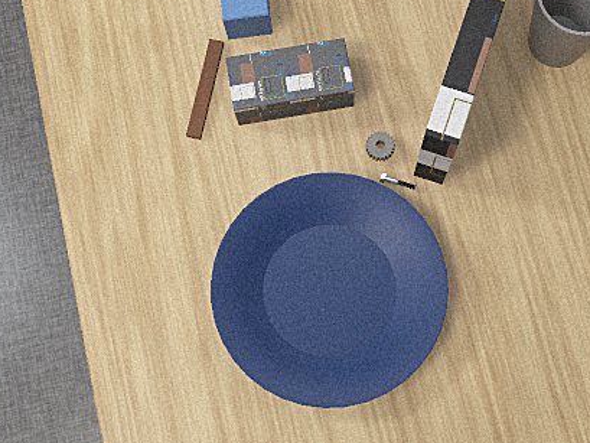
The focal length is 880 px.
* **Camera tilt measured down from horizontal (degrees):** 77 degrees
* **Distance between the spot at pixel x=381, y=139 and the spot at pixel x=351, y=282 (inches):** 6 inches
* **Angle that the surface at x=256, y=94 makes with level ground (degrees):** 0 degrees
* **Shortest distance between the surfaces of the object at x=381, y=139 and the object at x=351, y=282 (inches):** 1 inch
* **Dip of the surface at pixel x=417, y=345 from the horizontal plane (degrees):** 24 degrees
